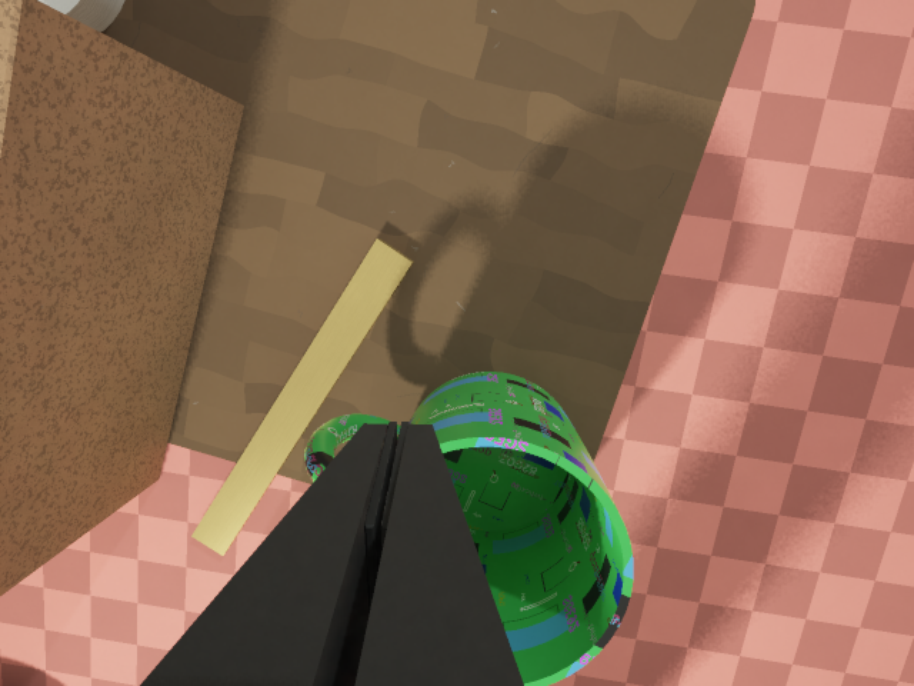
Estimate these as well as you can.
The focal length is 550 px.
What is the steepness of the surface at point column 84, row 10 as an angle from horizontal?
approx. 90°
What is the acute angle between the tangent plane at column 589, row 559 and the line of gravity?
approx. 2°
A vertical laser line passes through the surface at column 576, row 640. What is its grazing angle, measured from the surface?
approx. 1°
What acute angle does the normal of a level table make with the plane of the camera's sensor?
approx. 78°
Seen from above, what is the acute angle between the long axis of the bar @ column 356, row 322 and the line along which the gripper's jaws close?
approx. 57°
